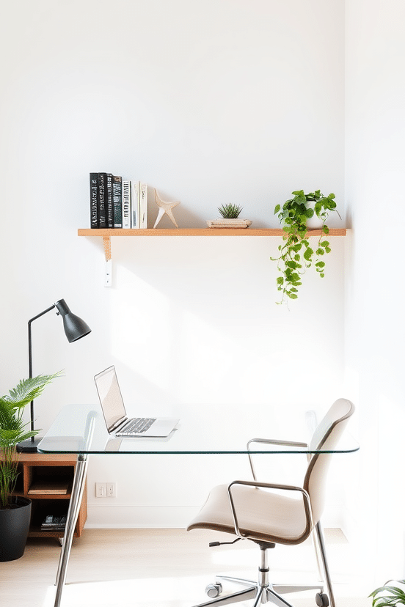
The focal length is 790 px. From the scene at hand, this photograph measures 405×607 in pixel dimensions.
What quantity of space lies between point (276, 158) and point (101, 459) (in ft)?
5.69

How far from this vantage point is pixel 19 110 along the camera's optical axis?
3.86 meters

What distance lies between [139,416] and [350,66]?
1.97 m

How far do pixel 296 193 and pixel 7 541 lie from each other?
6.72 ft

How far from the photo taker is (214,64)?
3902 mm

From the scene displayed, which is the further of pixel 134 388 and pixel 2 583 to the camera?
pixel 134 388

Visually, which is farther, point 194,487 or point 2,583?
point 194,487

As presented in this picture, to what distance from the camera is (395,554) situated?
3008 millimetres

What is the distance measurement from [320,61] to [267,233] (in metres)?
0.92

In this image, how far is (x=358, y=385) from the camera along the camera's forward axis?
3.67 metres

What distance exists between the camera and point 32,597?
3.12 metres

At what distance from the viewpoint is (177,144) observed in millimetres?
3906

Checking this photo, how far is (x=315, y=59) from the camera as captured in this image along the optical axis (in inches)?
154

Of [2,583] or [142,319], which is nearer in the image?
[2,583]

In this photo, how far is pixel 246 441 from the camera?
259 cm

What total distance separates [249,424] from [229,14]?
2.13 meters

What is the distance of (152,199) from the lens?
388 cm

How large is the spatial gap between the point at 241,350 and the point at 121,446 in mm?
1532

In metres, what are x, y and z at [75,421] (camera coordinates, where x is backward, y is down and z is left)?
(-2.90, 0.44, 0.47)

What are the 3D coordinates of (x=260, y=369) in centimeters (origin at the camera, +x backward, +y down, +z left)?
(-396, 33, -29)

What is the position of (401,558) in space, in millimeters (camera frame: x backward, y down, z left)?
(-2922, 939, -731)
